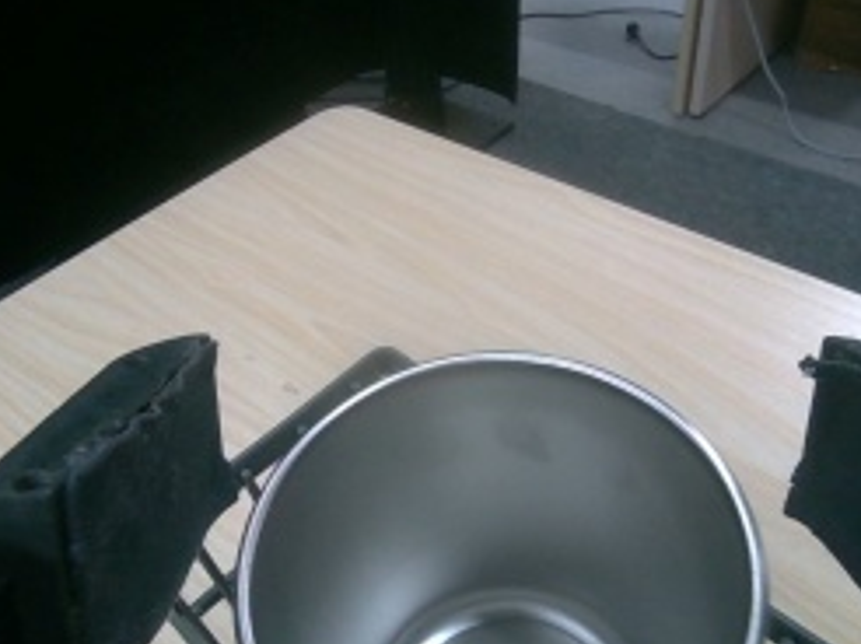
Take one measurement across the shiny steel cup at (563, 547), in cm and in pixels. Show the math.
Actual span ~ 8.5 cm
Endpoints: (243, 547), (757, 547)
Apparent span = 757 - 243 = 514 px
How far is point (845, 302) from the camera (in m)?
0.364
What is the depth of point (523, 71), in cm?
186.3
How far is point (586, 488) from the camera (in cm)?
16.3
